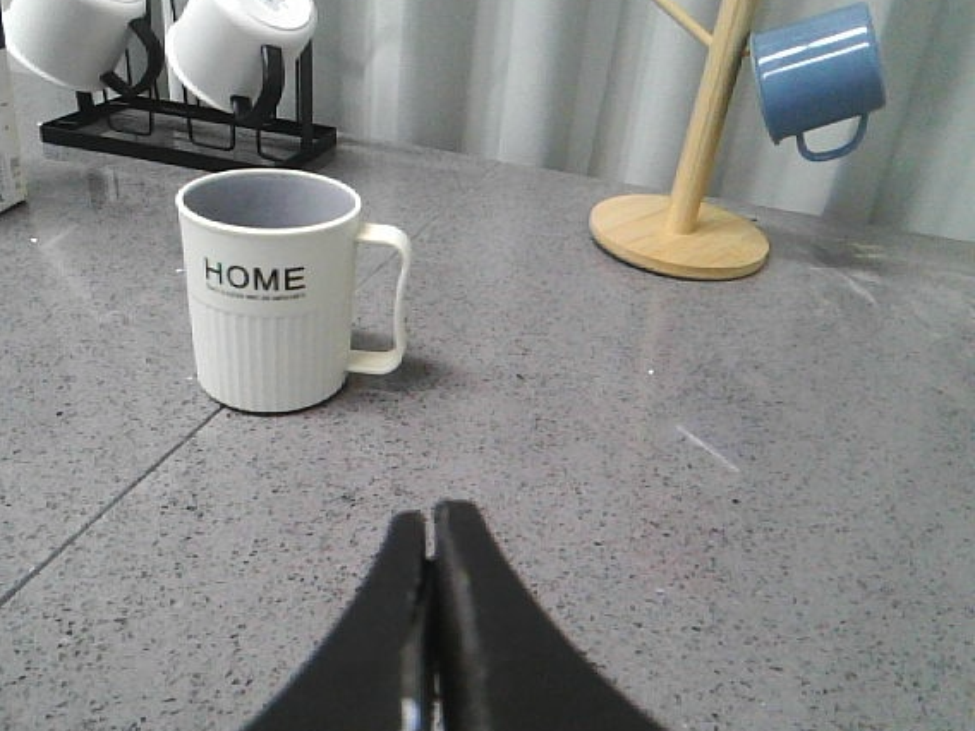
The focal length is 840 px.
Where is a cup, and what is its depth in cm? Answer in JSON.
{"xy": [272, 237], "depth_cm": 35.1}
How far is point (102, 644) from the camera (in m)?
0.285
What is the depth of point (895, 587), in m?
0.333
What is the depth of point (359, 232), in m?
0.385
